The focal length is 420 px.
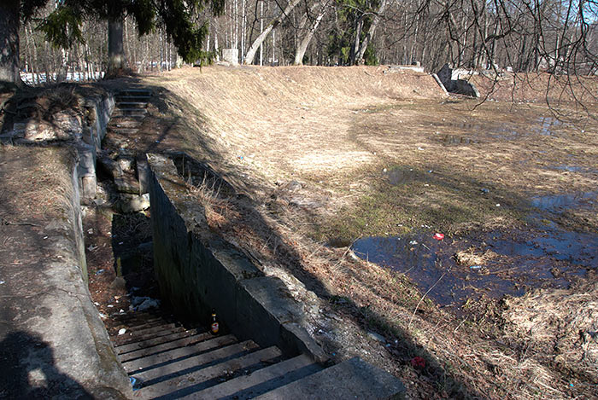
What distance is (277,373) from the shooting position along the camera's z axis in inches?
98.7

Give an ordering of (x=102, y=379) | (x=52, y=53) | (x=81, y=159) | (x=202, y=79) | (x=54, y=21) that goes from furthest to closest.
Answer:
1. (x=52, y=53)
2. (x=202, y=79)
3. (x=54, y=21)
4. (x=81, y=159)
5. (x=102, y=379)

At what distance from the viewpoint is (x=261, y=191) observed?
849 centimetres

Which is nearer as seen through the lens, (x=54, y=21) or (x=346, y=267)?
(x=346, y=267)

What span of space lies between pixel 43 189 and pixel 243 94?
1385cm

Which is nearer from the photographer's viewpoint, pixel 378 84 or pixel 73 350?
pixel 73 350

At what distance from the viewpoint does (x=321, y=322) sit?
3.20 meters

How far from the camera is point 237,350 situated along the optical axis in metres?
3.15

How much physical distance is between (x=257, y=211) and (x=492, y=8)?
14.0ft

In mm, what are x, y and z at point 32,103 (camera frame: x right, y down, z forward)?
(-4977, -1800, 7883)

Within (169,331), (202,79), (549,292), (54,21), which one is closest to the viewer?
(169,331)

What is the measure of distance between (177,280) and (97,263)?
1817 mm

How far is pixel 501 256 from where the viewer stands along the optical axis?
20.6 feet

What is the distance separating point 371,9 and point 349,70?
76.4 feet

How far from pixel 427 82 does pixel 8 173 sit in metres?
26.3

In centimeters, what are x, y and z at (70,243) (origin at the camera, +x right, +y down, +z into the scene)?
(-212, 40, 393)

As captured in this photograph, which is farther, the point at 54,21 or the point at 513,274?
the point at 54,21

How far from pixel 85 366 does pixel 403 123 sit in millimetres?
16884

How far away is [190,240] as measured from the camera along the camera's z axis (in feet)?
14.4

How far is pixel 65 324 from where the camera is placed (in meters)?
2.70

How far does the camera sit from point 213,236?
423 centimetres

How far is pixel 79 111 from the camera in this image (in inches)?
318

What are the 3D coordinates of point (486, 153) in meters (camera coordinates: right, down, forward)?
(5.58, -1.37, 12.59)
